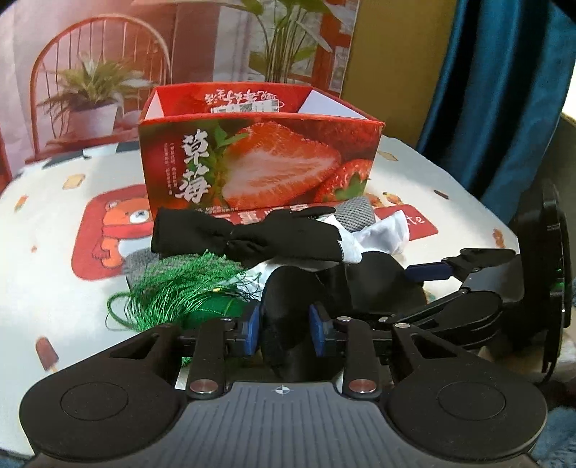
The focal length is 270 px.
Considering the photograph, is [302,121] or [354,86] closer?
[302,121]

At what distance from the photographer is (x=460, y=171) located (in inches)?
20.76

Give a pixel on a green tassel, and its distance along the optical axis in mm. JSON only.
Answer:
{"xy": [179, 288], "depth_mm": 174}

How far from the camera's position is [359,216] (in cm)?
29.2

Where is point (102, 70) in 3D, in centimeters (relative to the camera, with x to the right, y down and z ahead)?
(-43.6, -40.6, 43.2)

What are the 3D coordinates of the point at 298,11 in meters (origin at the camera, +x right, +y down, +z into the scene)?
(0.042, -0.584, 0.497)

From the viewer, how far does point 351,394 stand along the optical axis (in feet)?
0.181

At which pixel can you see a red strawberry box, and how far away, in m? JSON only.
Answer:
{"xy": [259, 162], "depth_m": 0.291}

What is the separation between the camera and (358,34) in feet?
1.882

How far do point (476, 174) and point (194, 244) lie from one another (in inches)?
24.05

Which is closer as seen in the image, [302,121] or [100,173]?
[302,121]

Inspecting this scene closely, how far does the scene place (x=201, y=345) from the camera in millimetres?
77

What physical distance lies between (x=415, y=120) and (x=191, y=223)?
774 mm

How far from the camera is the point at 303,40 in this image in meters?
0.563

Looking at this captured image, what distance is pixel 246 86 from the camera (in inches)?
16.28

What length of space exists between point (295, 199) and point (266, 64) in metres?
0.473

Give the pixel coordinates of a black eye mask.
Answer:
(288, 298)

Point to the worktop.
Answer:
[47, 259]

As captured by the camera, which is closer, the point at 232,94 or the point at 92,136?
the point at 232,94

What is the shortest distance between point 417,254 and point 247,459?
0.323 m

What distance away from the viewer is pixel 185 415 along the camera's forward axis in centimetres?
4.6
